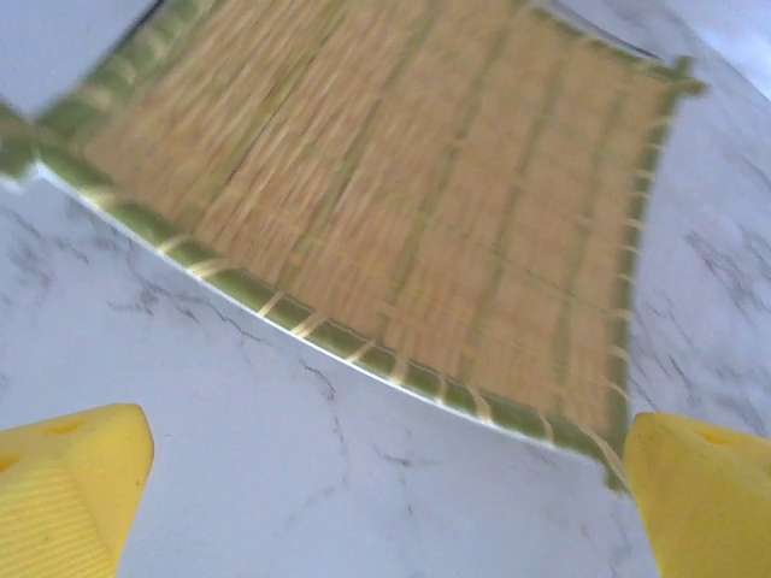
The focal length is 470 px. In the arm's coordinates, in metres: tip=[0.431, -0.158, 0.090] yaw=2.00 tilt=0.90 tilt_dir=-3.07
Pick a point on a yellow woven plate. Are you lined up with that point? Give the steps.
Yellow woven plate: pixel (398, 205)
Spot straight below the gripper: (300, 433)
Error right in the picture ≈ 0.027 m
Error up in the picture ≈ 0.083 m
Picture right, in the arm's axes = (cos(yaw), sin(yaw)) = (cos(2.00), sin(2.00)) = (-0.416, 0.909)
Picture up, in the arm's axes = (-sin(yaw), cos(yaw)) = (-0.909, -0.416)
Move = error right × picture right + error up × picture up = 0.027 × (-0.416, 0.909) + 0.083 × (-0.909, -0.416) = (-0.087, -0.010) m
Goal = tip + move = (0.431, -0.158) + (-0.087, -0.010) = (0.344, -0.168) m
Distance to move = √((-0.087)² + (-0.010)²) = 0.088 m
Lined up (within 0.02 m)? 0.088 ≥ 0.02, so no
